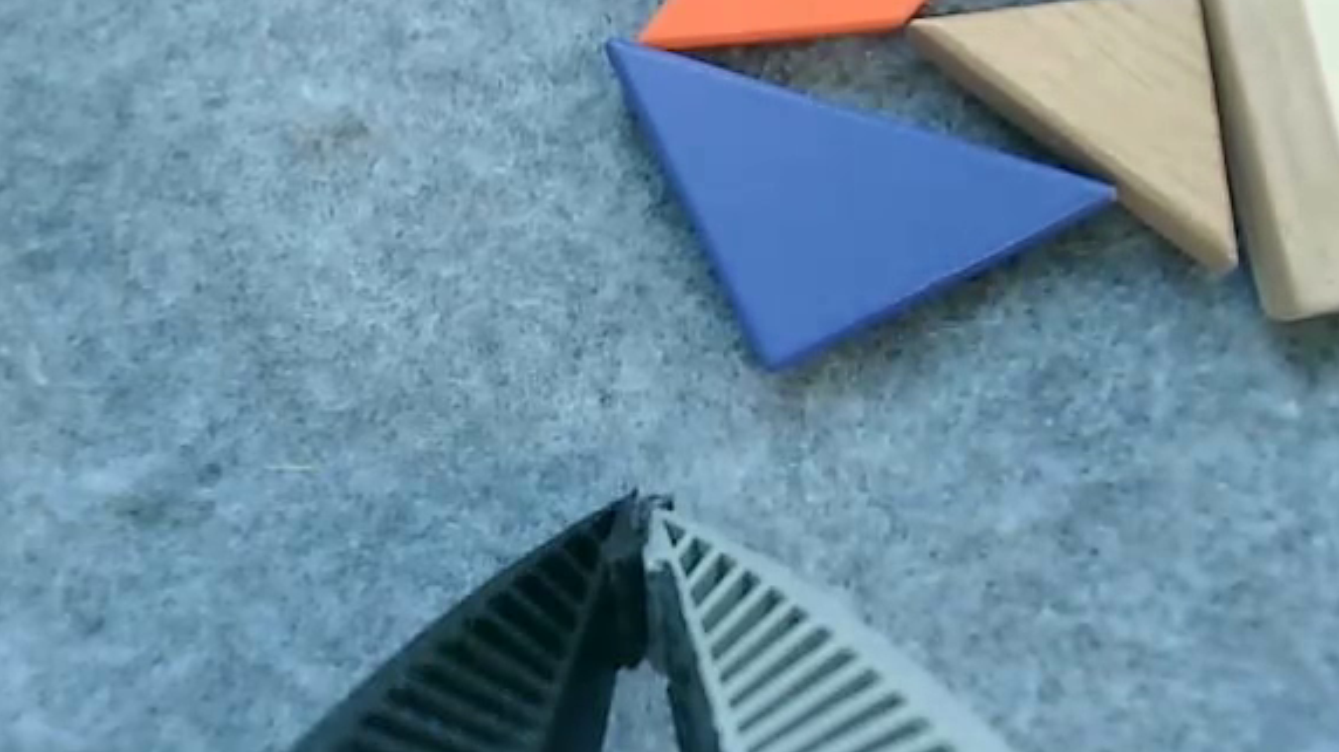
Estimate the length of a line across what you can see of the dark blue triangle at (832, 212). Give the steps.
Actual size ≈ 3.1 cm
Edge pixels: (788, 363), (863, 111)
Size in the image = sqrt((863 - 788)^2 + (363 - 111)^2) = 263 px
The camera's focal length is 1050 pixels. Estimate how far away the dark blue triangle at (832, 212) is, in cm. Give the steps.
Distance from the camera = focal length * actual size / size in the image = 1050 * 3.1 / 263 = 12.4 cm
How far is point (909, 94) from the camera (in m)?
0.136
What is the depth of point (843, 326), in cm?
12.5
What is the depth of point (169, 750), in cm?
13.9
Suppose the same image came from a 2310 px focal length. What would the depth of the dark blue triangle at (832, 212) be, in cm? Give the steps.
Distance from the camera = focal length * actual size / size in the image = 2310 * 3.1 / 263 = 27.2 cm
